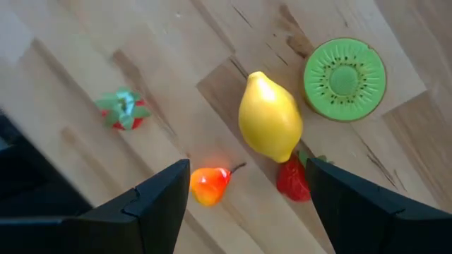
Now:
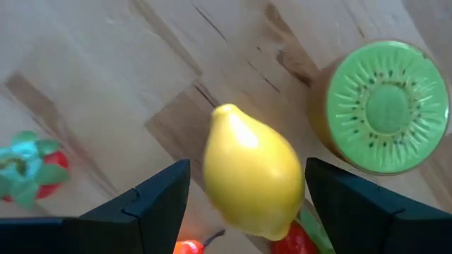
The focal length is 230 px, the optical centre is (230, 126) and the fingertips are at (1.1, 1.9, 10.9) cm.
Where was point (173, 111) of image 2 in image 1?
[214, 77]
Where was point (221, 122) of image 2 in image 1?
[253, 83]
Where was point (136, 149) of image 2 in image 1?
[189, 102]
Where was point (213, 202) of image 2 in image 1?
[241, 140]
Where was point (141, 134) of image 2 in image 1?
[193, 92]
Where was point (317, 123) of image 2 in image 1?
[300, 87]
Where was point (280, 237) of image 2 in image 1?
[283, 160]
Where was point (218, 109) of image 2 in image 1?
[251, 74]
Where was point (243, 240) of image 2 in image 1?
[257, 170]
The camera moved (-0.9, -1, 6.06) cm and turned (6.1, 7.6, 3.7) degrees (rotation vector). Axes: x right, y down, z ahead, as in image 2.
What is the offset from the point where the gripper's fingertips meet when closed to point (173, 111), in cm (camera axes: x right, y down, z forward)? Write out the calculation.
In image 1: (214, 77)
Lens distortion: small
Corrected for the turn = (214, 77) rotated by (-6.1, -7.6, -3.7) degrees = (181, 104)
Shift in x = 181 - 173 = 8 px, too small to triangulate
Estimated depth: about 11.6 cm
Right of the camera = (x - centre x) * depth / focal length = (173 - 230) * 11.6 / 230 = -2.9 cm
Down from the camera = (y - centre y) * depth / focal length = (111 - 126) * 11.6 / 230 = -0.8 cm
From the fingertips = (right, down, depth) - fingertips = (-2.9, -0.8, 11.6) - (1.1, 1.9, 10.9) = (-4.0, -2.7, 0.7) cm
Between the fingers? no
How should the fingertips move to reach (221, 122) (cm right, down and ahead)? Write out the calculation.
In image 1: (253, 83)
Lens distortion: small
Corrected for the turn = (253, 83) rotated by (-6.1, -7.6, -3.7) degrees = (220, 108)
Shift in y = 108 - 122 = -14 px
Pixels from centre = 108 - 126 = -18 px
Depth = (focal length * move down - pixels from centre * move ahead) / shift = (230 * (-1) - (-18) * 6.06) / (-14) = (-230 - (-109.08)) / (-14) = -120.92 / (-14) = 8.6 cm
Right of the camera = (x - centre x) * depth / focal length = (221 - 230) * 8.6 / 230 = -0.3 cm
Down from the camera = (y - centre y) * depth / focal length = (122 - 126) * 8.6 / 230 = -0.1 cm
From the fingertips = (right, down, depth) - fingertips = (-0.3, -0.1, 8.6) - (1.1, 1.9, 10.9) = (-1.4, -2.0, -2.3) cm
Between the fingers? no
